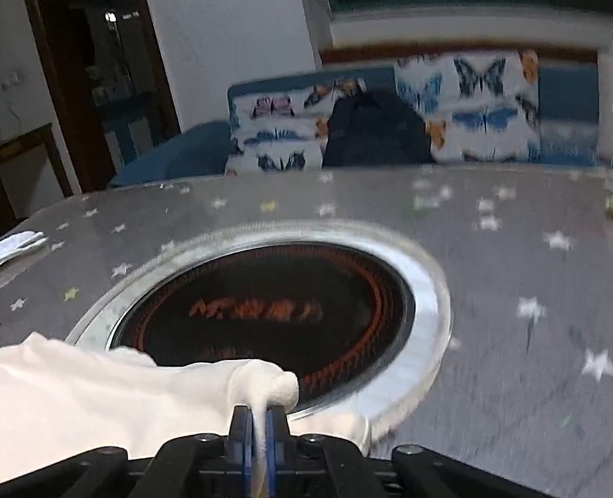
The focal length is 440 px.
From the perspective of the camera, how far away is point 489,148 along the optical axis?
5.104 feet

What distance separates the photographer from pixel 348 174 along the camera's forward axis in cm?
58.9

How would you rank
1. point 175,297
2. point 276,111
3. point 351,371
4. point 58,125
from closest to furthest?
point 351,371 → point 175,297 → point 276,111 → point 58,125

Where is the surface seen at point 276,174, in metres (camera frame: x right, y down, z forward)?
(-0.041, -0.107, 0.633)

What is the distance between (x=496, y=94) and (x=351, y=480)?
175.6cm

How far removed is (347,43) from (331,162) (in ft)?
2.975

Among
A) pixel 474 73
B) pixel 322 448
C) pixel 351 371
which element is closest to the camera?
pixel 322 448

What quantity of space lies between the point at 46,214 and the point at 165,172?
825mm

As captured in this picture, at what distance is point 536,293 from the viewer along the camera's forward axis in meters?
0.295

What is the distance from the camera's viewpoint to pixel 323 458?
0.083 m

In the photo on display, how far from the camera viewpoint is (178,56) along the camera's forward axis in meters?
2.007

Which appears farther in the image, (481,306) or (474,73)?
(474,73)

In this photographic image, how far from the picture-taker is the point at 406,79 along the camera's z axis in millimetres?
1657

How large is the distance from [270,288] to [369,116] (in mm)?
1308

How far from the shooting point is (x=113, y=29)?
120.60 inches

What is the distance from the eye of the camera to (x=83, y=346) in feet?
1.051

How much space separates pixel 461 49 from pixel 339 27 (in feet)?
2.224

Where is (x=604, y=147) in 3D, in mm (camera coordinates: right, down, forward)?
(1155, -427, 1416)

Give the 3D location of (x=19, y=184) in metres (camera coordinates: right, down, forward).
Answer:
(-1.982, -0.517, 2.652)

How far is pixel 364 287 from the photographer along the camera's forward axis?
34.2cm

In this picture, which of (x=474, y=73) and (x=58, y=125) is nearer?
(x=474, y=73)

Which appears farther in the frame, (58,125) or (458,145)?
(58,125)

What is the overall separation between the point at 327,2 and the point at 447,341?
2.418 m
